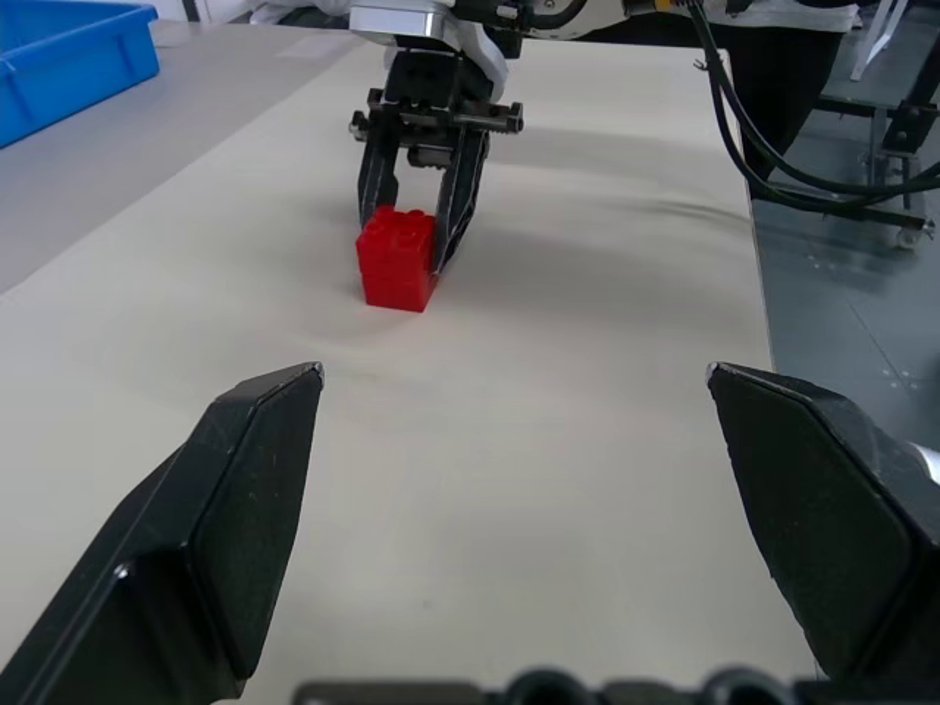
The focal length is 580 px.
Jaw opening for the red cube?
A: 6.9 cm B: 3.5 cm C: 13.5 cm
B: 3.5 cm

Before I go further, how long is the red cube?
A: 3.1 cm B: 5.0 cm
B: 5.0 cm

